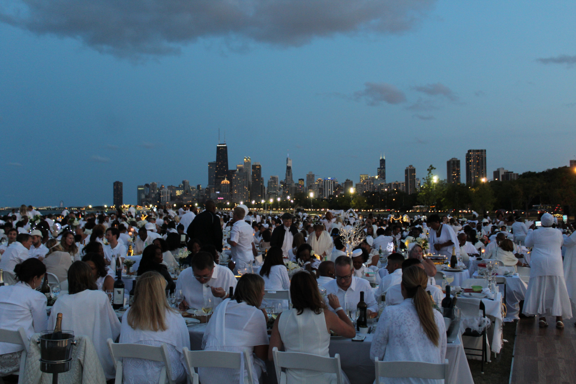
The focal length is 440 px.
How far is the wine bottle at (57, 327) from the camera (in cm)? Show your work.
Edge pixels: (58, 313), (58, 339)
Physical size ≈ 18.6 cm
Size in the image = 339 - 313 = 26 px
Distance = focal length · physical size / size in the image = 440 · 18.6 / 26 = 314.8 cm
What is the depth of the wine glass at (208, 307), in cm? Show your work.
Edge pixels: (209, 297), (206, 316)
Physical size ≈ 20.9 cm
Size in the image = √((209 - 206)² + (316 - 297)²) = 19 px
Distance = focal length · physical size / size in the image = 440 · 20.9 / 19 = 484.0 cm
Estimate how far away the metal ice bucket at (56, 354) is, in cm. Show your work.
Edge pixels: (52, 330), (52, 373)
Physical size ≈ 29.7 cm
Size in the image = 373 - 330 = 43 px
Distance = focal length · physical size / size in the image = 440 · 29.7 / 43 = 303.9 cm
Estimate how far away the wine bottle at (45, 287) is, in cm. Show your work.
Edge pixels: (46, 272), (47, 298)
Physical size ≈ 36.3 cm
Size in the image = √((47 - 46)² + (298 - 272)²) = 26 px
Distance = focal length · physical size / size in the image = 440 · 36.3 / 26 = 614.3 cm
